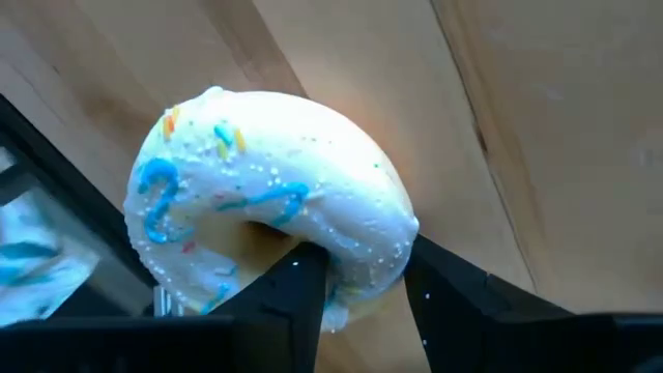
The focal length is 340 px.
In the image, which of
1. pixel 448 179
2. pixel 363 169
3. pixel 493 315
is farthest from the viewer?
pixel 448 179

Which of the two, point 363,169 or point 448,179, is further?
point 448,179

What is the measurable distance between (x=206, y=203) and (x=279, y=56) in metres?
0.044

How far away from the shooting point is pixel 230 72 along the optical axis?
99mm

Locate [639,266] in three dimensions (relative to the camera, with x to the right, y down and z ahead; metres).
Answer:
(0.098, 0.025, 0.107)

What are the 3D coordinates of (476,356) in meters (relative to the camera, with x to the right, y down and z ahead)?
(0.027, 0.031, 0.062)

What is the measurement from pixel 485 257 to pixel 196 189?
0.316 feet

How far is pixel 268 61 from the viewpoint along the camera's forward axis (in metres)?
0.094

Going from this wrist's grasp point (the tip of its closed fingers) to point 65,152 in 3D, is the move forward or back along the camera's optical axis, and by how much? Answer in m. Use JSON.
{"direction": "forward", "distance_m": 0.022}

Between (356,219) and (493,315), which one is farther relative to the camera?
(356,219)

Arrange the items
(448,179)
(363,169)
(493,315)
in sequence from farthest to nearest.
(448,179) > (363,169) > (493,315)

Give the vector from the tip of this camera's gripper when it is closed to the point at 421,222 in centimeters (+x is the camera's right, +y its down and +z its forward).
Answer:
(2.0, -0.7, 0.7)

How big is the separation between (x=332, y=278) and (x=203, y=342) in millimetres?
62

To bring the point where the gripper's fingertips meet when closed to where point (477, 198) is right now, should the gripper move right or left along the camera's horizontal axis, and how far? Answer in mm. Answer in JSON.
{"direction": "right", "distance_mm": 34}

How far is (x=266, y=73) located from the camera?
0.097m

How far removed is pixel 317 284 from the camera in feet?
0.266

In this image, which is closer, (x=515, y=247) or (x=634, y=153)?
(x=634, y=153)

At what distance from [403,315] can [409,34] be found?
0.114 m

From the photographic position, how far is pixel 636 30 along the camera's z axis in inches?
2.90

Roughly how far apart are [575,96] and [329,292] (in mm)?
83

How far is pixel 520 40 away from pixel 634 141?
0.135 ft

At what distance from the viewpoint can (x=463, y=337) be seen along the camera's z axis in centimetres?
6.6

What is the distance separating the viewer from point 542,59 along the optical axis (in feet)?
0.263

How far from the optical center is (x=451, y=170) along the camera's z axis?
0.101 meters

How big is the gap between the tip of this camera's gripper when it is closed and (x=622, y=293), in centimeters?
9.0

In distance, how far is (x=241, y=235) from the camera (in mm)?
95

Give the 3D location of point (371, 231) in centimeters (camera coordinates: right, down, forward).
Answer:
(0.9, 1.1, 8.3)
